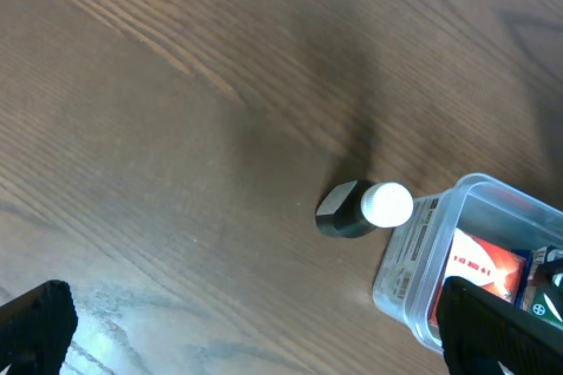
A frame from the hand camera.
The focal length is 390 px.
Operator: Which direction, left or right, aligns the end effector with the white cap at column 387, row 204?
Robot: I'm going with right.
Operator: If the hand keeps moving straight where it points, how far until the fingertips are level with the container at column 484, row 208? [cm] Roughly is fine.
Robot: 20 cm ahead.
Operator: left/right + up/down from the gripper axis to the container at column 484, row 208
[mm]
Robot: The gripper should go 198 mm right and 102 mm down.
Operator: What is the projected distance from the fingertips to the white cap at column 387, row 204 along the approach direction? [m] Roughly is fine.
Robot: The white cap at column 387, row 204 is 0.15 m ahead.
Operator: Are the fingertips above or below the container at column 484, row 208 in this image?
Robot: The fingertips appear below the container at column 484, row 208 in the image.
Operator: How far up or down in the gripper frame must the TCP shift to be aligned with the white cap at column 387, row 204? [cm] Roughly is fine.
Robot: The gripper should go 7 cm down.
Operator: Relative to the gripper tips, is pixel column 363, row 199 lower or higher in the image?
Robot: In the image, pixel column 363, row 199 appears higher than the gripper tips.
